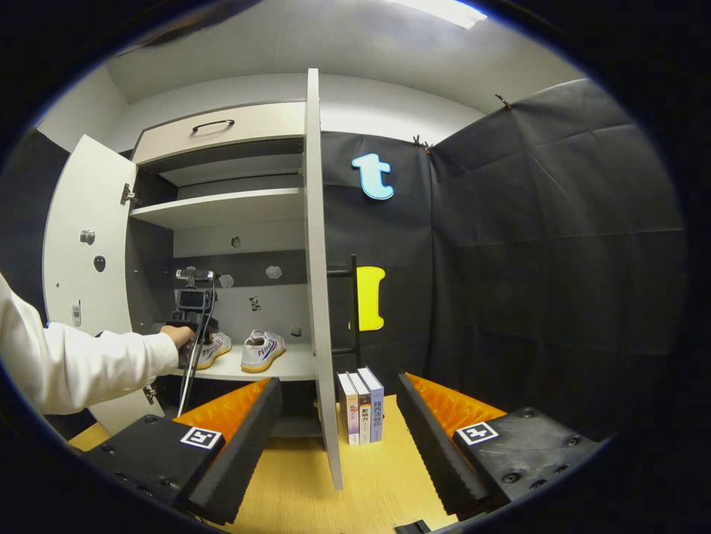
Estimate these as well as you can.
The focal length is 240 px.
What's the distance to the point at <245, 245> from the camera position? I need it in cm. 71.5
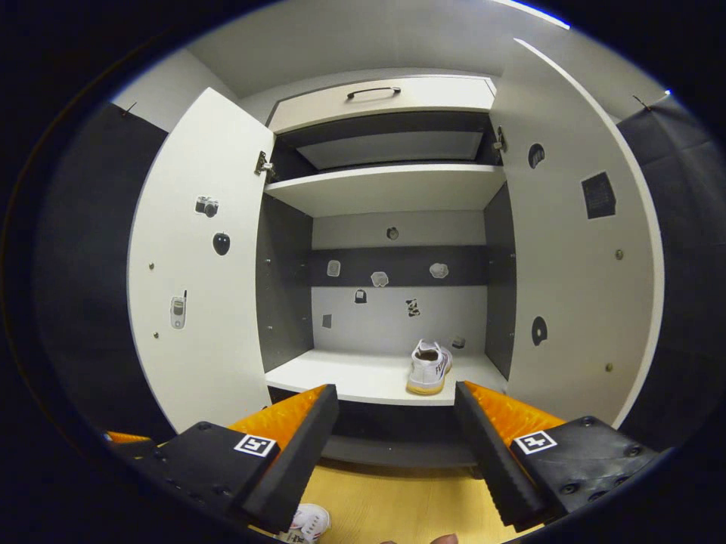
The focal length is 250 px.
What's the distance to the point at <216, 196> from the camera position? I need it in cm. 32.8
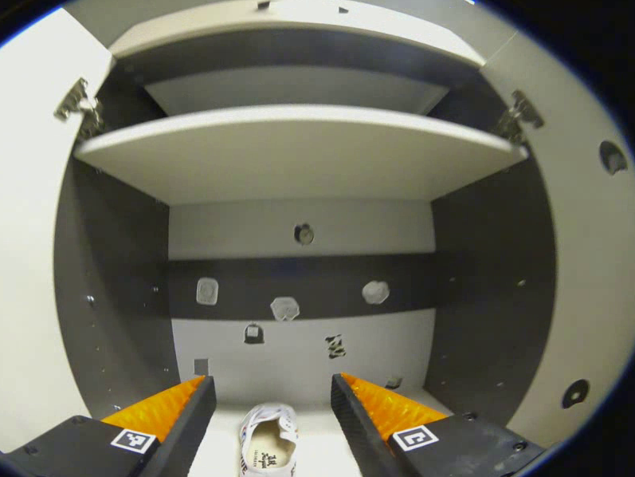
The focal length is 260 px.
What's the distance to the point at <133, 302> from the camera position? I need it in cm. 25.7
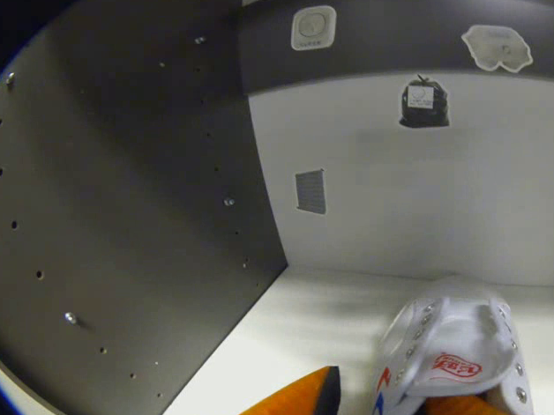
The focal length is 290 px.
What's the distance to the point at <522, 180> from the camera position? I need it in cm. 14.2
